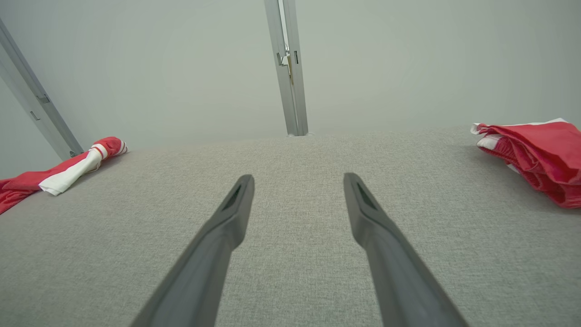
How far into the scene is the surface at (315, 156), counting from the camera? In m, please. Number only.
0.378
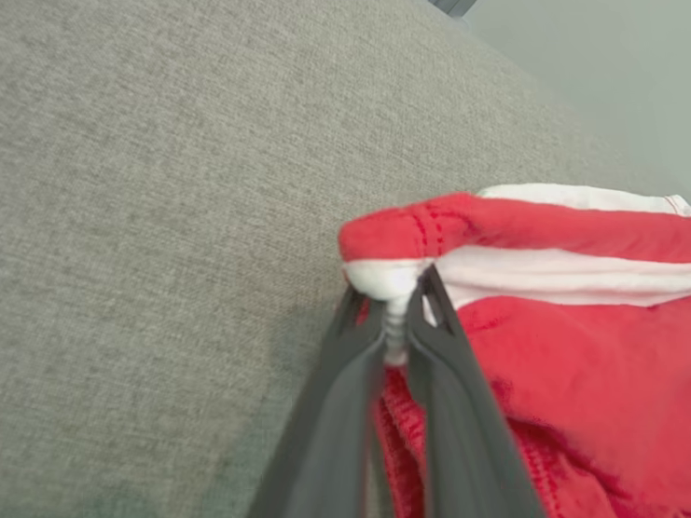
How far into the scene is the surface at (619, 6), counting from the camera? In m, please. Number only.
0.524
